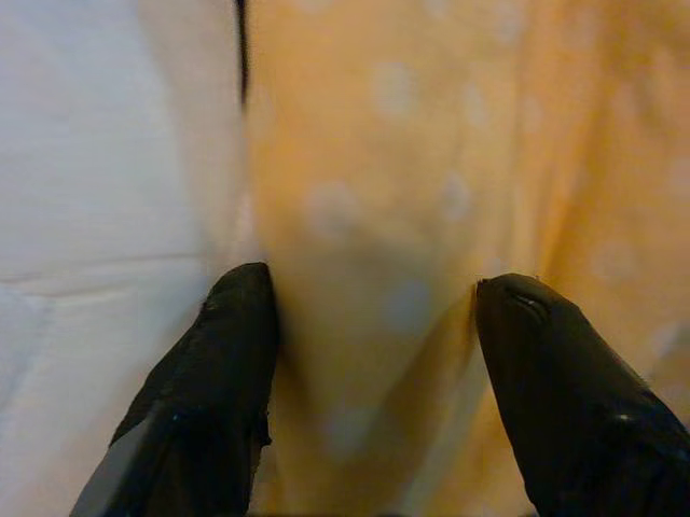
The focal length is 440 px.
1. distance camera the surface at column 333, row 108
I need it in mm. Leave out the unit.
79
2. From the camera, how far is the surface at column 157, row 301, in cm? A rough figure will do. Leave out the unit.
9
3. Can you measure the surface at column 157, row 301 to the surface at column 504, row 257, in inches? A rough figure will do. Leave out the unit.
3
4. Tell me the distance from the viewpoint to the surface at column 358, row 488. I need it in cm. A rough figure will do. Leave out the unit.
10
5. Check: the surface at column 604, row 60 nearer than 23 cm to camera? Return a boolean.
True
